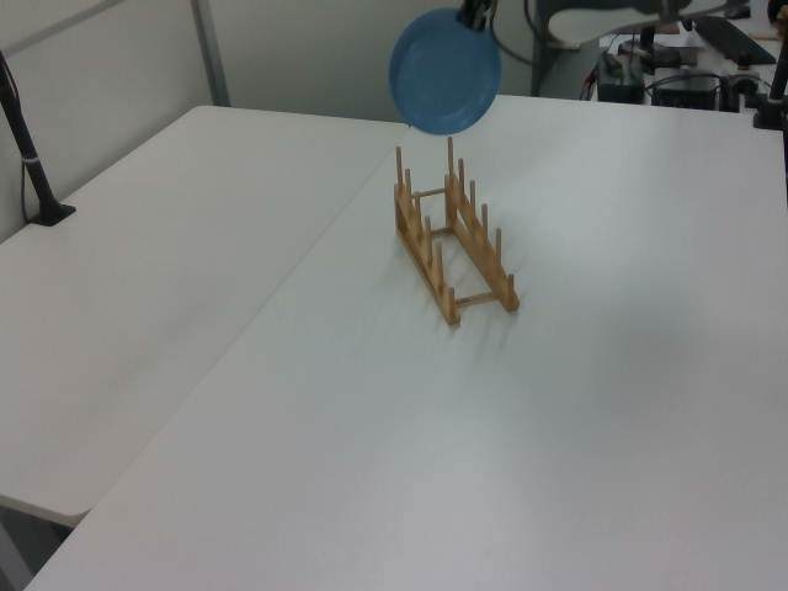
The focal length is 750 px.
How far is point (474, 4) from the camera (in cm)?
113.1
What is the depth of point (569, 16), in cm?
93.0
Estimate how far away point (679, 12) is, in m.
0.89
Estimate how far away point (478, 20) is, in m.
1.13
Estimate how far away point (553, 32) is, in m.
0.97
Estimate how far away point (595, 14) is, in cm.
92.0
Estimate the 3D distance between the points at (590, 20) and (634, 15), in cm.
5.2
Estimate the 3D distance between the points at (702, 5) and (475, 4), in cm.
35.7
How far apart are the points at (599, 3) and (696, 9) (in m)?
0.11
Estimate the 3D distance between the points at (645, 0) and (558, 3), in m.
0.10
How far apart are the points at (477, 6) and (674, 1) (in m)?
0.33
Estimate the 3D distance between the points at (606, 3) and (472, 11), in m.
0.32
